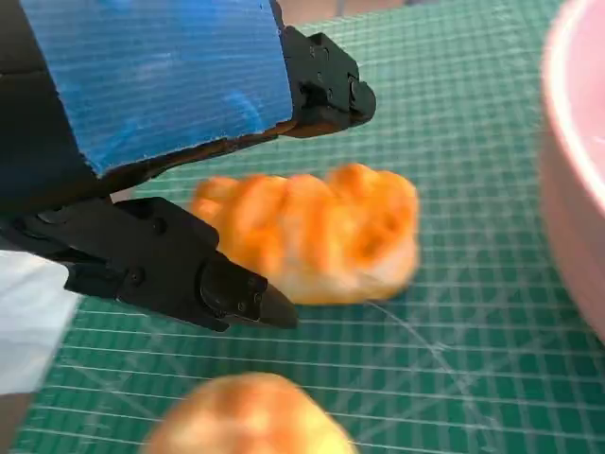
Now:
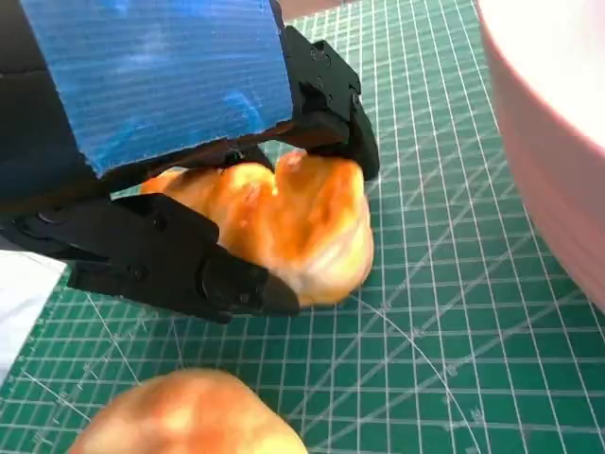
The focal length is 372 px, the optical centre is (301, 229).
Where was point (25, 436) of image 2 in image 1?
[76, 419]
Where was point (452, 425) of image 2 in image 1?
[471, 427]
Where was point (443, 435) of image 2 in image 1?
[462, 435]
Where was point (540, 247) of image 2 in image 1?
[548, 278]
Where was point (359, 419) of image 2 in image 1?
[389, 418]
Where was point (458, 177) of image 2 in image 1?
[479, 206]
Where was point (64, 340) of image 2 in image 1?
[105, 331]
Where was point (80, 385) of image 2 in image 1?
[126, 375]
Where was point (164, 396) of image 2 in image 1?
[239, 399]
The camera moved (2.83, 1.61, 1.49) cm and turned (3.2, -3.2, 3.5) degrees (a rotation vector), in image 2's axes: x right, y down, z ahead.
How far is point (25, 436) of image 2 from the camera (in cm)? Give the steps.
Match in image 1: (76, 419)
Lens distortion: small
Without the rotation = (76, 419) rotated by (-3.2, 3.2, -3.5) degrees = (109, 452)
Disparity in x = 109 − 25 = 84 px
Pixels from centre = 109 − 301 = -192 px
Depth = (focal length × move right − pixels from centre × move ahead) ÷ disparity = (372 × 2.83 − (-192) × 1.49) ÷ 84 = (1052.76 − (-286.08)) ÷ 84 = 1338.84 ÷ 84 = 15.9 cm
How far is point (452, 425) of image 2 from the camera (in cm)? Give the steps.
Match in image 1: (471, 427)
Lens distortion: small
Without the rotation = (471, 427) rotated by (-3.2, 3.2, -3.5) degrees = (516, 449)
Disparity in x = 516 − 452 = 64 px
Pixels from centre = 516 − 301 = 215 px
Depth = (focal length × move right − pixels from centre × move ahead) ÷ disparity = (372 × 2.83 − 215 × 1.49) ÷ 64 = (1052.76 − 320.35) ÷ 64 = 732.41 ÷ 64 = 11.4 cm
